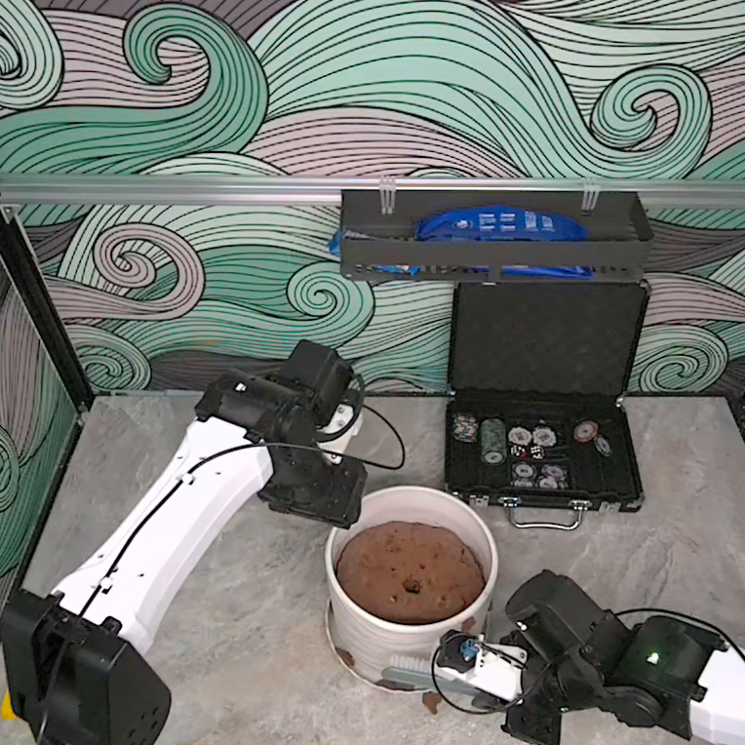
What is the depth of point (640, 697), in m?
0.54
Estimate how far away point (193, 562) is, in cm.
52.7
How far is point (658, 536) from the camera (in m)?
1.05
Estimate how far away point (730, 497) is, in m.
1.10
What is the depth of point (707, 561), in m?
1.02
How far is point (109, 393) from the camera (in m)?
1.25
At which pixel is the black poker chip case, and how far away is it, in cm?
(541, 372), 116.5 cm
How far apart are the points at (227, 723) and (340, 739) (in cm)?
14.3
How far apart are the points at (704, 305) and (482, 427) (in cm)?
40.5
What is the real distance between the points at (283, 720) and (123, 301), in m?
0.69
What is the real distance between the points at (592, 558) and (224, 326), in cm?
69.4
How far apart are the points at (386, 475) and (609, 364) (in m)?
0.40
